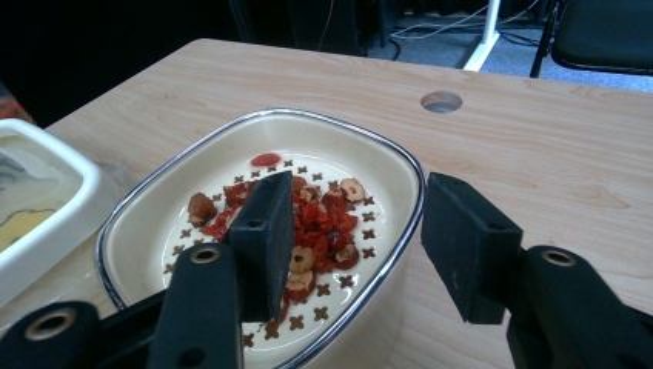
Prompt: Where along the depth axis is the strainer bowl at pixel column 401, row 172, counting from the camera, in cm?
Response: 17.0cm.

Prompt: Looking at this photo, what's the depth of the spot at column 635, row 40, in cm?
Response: 74.8cm.

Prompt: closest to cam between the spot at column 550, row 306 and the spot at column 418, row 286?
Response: The spot at column 550, row 306.

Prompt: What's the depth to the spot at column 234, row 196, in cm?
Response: 19.0cm.

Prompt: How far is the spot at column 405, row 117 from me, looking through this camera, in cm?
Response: 40.6cm.

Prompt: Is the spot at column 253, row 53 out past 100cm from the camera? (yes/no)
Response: No.

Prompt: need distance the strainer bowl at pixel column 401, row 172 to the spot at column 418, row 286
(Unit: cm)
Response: 12.4cm.

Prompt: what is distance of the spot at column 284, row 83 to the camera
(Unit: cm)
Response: 51.4cm.

